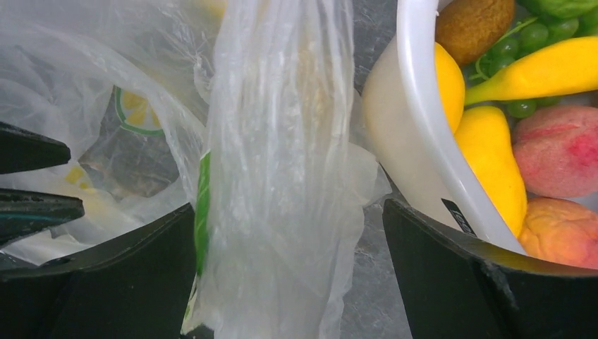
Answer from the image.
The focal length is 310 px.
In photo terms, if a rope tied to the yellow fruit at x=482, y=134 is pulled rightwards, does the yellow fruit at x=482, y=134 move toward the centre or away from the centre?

Away from the centre

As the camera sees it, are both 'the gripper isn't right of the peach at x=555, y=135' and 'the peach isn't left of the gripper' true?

Yes

